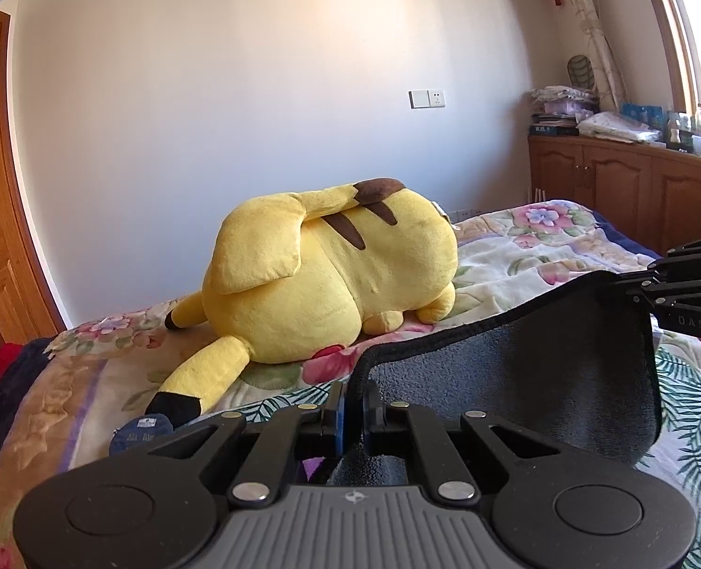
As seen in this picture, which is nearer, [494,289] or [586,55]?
[494,289]

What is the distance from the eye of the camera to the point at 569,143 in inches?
51.47

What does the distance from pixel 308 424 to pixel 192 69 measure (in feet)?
5.020

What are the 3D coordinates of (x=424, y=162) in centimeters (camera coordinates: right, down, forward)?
(33.6, -56.9, 151.6)

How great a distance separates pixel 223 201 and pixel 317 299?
3.636 ft

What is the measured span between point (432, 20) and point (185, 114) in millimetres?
1191

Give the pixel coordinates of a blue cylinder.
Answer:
[140,434]

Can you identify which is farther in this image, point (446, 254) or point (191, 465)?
point (446, 254)

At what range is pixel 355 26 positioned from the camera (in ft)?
3.988

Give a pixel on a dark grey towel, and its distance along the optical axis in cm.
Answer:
[531, 373], 19.4 cm

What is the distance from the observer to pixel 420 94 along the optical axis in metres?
1.394

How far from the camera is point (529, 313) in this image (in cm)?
21.4

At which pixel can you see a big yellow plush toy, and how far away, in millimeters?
[334, 280], 466 millimeters

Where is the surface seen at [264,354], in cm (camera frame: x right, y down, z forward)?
(-11.2, 8.9, 43.5)

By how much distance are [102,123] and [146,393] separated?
1319 millimetres

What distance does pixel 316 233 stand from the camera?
0.484 m

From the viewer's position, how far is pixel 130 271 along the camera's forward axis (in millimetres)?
1354

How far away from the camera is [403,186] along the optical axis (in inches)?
20.91

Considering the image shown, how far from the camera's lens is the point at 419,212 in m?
0.498

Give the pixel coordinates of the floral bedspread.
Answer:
(531, 247)

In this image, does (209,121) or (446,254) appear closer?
(446,254)
